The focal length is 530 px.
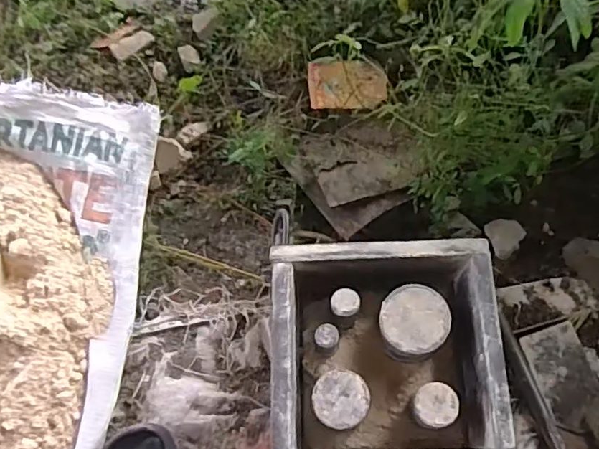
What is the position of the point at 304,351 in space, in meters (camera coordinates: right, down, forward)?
(0.008, 0.152, 0.630)

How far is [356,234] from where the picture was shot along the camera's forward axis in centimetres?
70.5

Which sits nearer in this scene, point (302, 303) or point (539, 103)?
point (539, 103)

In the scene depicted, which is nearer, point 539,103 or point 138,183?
point 539,103

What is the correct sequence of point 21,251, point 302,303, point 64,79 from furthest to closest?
point 64,79 → point 21,251 → point 302,303

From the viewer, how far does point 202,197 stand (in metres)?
0.797

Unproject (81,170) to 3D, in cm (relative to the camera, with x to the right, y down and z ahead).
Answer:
(-30.5, -7.5, 78.3)

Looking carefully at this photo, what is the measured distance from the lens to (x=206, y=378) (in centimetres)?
67.2

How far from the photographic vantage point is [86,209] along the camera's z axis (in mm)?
769

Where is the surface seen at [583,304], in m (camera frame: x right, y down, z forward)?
(0.369, 0.104, 0.659)

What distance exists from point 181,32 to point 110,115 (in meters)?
0.196

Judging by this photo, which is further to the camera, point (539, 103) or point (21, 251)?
point (21, 251)

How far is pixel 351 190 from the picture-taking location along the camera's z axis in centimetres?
71.1

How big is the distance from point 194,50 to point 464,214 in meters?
0.498

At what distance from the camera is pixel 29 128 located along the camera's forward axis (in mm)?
800

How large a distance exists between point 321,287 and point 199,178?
0.918 feet

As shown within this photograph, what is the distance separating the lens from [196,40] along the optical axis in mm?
884

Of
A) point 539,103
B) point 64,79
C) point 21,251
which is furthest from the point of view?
point 64,79

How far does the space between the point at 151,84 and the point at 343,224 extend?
40.3cm

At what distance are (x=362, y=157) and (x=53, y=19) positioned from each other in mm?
572

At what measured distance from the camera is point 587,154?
67.3 cm

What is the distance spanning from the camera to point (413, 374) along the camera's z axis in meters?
0.590

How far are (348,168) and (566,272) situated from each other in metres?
0.320
